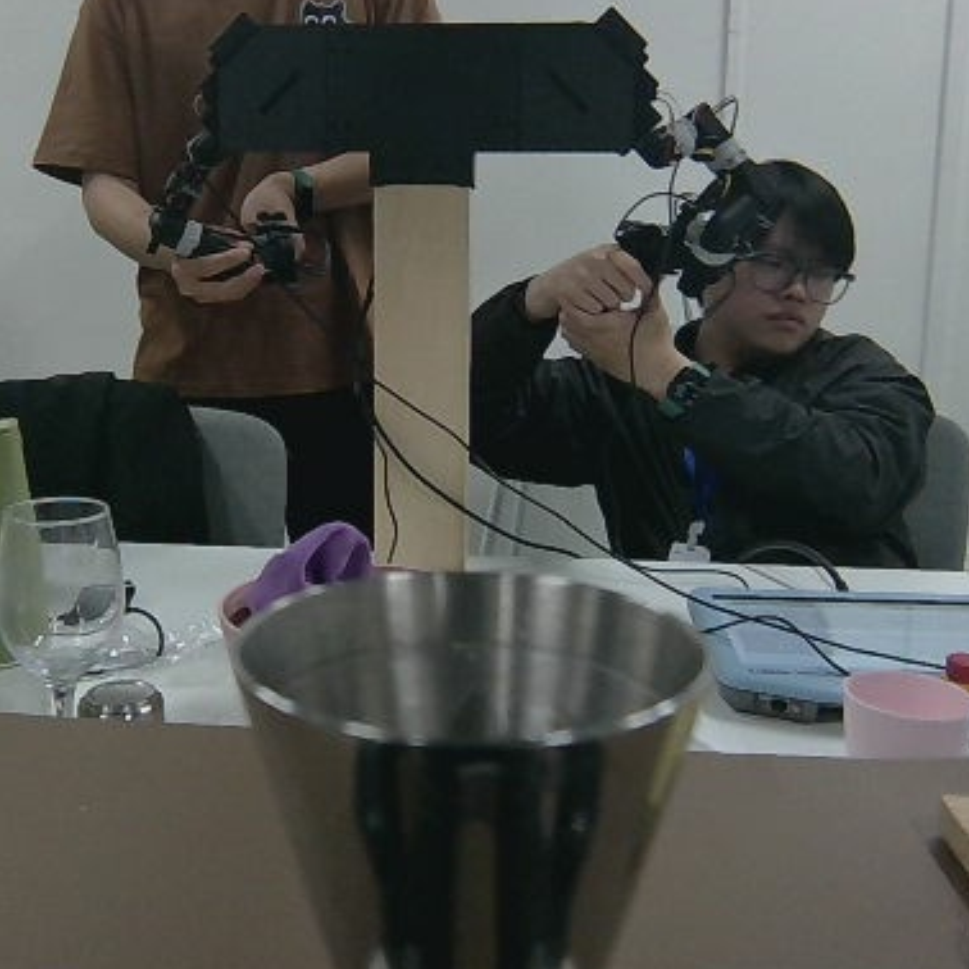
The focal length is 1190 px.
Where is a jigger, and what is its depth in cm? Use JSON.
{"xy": [478, 770], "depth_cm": 19.9}
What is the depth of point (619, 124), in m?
1.12
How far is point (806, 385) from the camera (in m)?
1.49
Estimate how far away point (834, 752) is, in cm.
82.7
